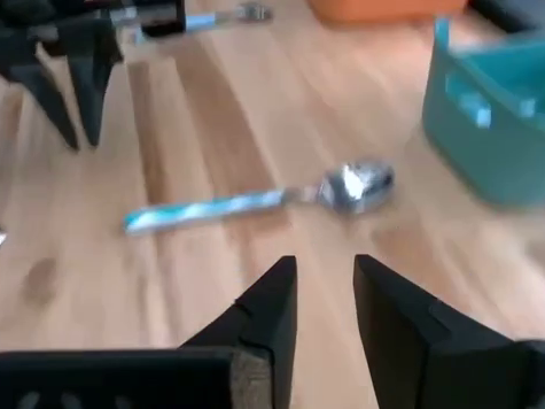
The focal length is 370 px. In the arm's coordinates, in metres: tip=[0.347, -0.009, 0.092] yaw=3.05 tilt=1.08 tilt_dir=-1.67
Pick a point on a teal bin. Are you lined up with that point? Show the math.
Teal bin: pixel (515, 126)
Where the gripper would land if it went straight down: (309, 380)
Offset right in the image: about 0.117 m
Offset up in the image: about 0.116 m
Image right, in the arm's axes = (cos(yaw), sin(yaw)) = (cos(3.05), sin(3.05)) = (-0.996, 0.091)
Image up, in the arm's axes = (-sin(yaw), cos(yaw)) = (-0.091, -0.996)
Move = offset right * image right + offset up * image up = 0.117 * (-0.996, 0.091) + 0.116 * (-0.091, -0.996) = (-0.127, -0.105) m
Target = tip + move = (0.347, -0.009) + (-0.127, -0.105) = (0.220, -0.114) m
Distance to move = sqrt((-0.127)^2 + (-0.105)^2) = 0.165 m
Lined up (within 0.02 m)? 0.165 >= 0.02, so no
